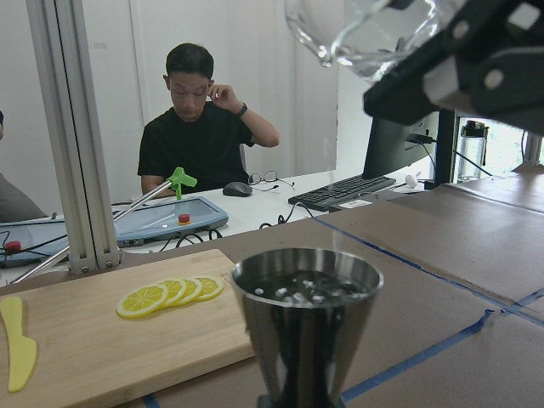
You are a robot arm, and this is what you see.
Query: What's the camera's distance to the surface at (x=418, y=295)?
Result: That's 50 centimeters.
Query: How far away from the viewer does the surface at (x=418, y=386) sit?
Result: 35 centimeters from the camera.
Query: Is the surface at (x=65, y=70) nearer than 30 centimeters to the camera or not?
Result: No
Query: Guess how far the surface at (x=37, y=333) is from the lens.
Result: It's 41 centimeters away.
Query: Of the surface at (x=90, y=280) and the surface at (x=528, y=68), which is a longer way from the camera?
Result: The surface at (x=90, y=280) is deeper.
